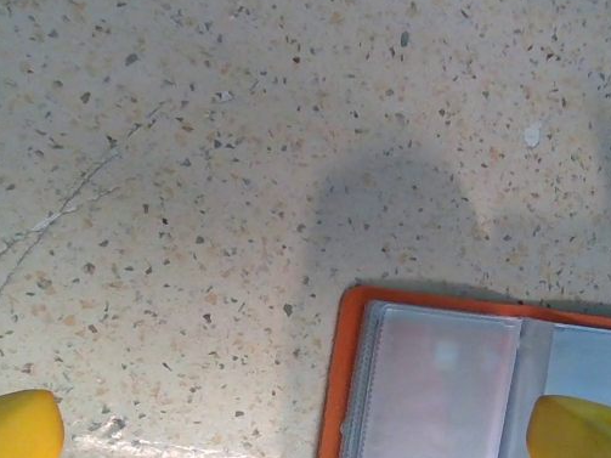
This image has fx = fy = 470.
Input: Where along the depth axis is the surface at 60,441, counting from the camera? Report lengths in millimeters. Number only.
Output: 92
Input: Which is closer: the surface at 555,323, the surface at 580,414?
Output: surface at 580,414
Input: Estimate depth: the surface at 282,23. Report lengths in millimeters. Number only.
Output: 162
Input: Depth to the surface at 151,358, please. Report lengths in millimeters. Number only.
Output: 154
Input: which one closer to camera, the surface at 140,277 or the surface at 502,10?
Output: surface at 140,277
